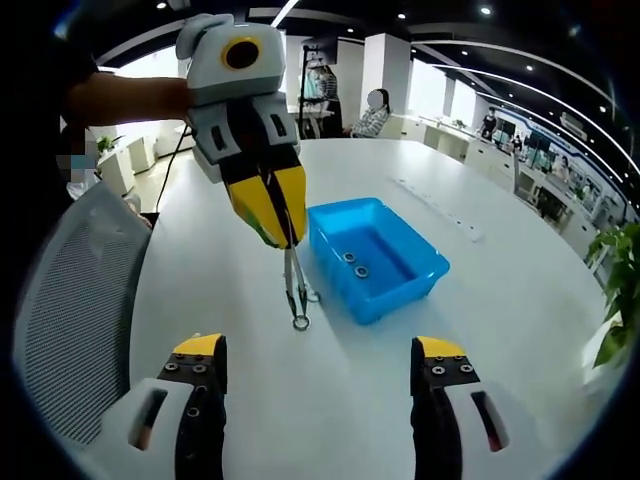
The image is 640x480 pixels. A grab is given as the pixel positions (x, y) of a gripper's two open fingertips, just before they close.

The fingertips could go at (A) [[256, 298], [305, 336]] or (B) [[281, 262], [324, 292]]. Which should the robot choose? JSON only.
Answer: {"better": "B", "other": "misses"}

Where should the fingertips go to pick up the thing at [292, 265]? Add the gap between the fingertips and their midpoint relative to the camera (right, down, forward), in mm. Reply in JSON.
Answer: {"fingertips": [[278, 286], [308, 272]], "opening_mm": 26, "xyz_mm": [-20, 26, 153]}

